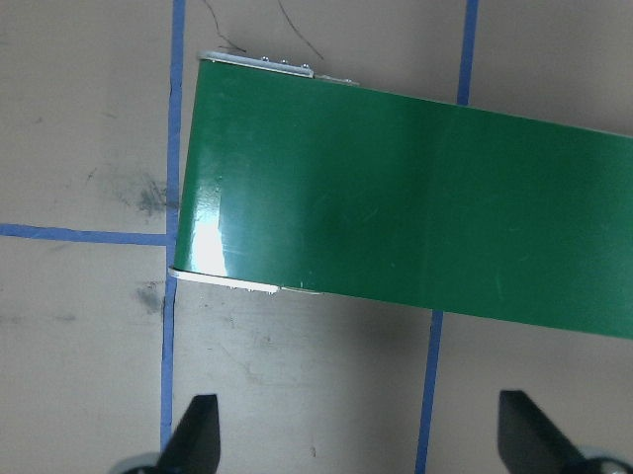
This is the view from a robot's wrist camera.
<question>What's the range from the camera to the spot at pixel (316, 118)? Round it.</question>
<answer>32 cm</answer>
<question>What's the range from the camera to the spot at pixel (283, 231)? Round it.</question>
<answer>33 cm</answer>
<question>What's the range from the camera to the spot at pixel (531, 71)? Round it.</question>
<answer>39 cm</answer>
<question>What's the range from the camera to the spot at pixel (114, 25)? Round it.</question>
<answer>37 cm</answer>
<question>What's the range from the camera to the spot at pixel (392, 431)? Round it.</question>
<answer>43 cm</answer>
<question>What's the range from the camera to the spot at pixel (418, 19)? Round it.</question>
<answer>38 cm</answer>
